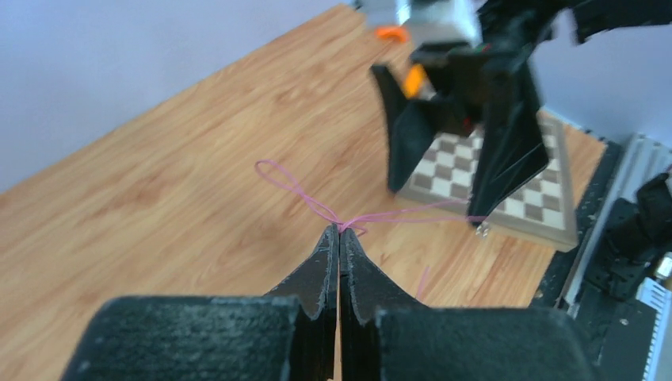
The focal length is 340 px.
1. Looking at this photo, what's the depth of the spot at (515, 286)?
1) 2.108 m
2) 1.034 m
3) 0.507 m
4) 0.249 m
3) 0.507 m
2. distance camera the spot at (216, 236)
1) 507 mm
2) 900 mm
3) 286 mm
1) 507 mm
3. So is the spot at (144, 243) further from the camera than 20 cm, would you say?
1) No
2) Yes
2) Yes
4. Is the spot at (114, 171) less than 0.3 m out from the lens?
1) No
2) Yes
1) No
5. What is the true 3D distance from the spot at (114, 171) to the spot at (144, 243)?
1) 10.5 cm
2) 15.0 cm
2) 15.0 cm
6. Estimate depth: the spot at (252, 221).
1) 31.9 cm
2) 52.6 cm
2) 52.6 cm
